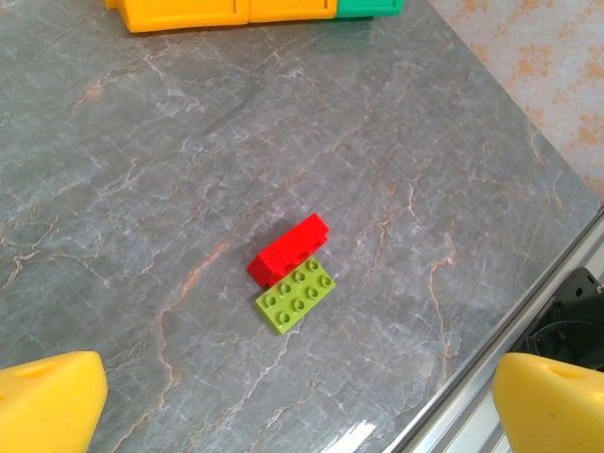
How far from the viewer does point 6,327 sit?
22.5cm

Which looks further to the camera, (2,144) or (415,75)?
(415,75)

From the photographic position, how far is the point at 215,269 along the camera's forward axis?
292 mm

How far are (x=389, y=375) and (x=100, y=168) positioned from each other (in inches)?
10.86

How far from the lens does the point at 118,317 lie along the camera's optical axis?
252 millimetres

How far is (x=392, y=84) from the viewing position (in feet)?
1.62

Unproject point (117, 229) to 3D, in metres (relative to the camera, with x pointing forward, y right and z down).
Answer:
(0.276, -0.131, 0.003)

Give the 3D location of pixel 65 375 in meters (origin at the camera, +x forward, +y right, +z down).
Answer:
(0.078, -0.048, 0.030)

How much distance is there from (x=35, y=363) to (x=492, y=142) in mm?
562

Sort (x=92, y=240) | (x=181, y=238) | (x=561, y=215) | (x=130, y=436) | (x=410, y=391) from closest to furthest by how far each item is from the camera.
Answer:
(x=130, y=436) < (x=92, y=240) < (x=181, y=238) < (x=410, y=391) < (x=561, y=215)

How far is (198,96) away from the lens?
359mm

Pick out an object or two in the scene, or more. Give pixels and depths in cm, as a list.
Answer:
- table (129, 186): 29.4 cm
- lime brick (296, 295): 29.9 cm
- red brick (289, 250): 29.0 cm

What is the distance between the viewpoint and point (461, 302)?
378mm

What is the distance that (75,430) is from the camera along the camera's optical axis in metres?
0.08

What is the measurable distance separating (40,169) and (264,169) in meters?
0.17

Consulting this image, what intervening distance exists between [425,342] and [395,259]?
0.08m

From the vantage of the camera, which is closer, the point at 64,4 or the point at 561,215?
the point at 64,4

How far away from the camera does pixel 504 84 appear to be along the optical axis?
2.139 feet
